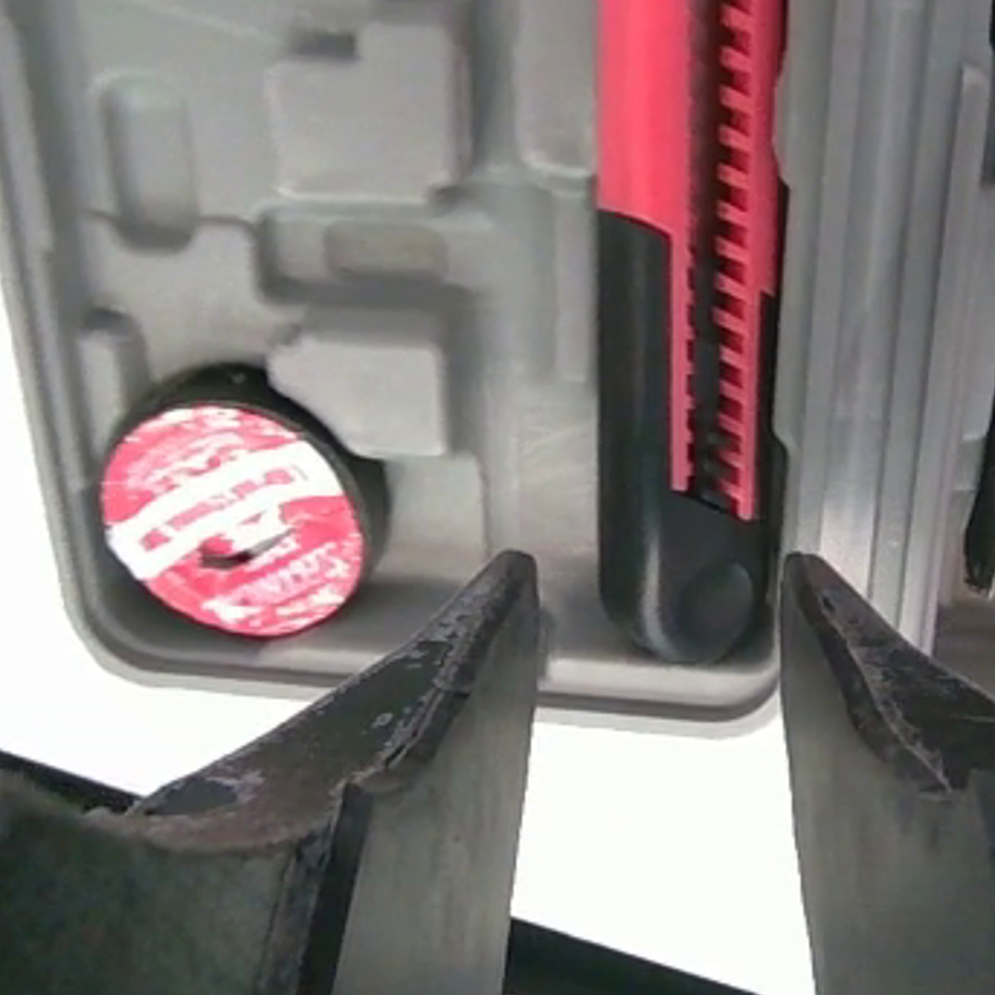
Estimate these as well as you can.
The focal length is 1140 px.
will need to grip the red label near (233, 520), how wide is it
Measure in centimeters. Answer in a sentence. The estimated width of the red label near (233, 520) is 4.3 cm.
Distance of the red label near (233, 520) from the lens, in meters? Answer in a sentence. In this image, the depth of the red label near (233, 520) is roughly 0.181 m.
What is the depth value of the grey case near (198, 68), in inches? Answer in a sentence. The distance from the camera to the grey case near (198, 68) is 6.4 in.
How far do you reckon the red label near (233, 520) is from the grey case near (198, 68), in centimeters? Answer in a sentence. A straight line from the red label near (233, 520) to the grey case near (198, 68) would be 6.9 cm long.
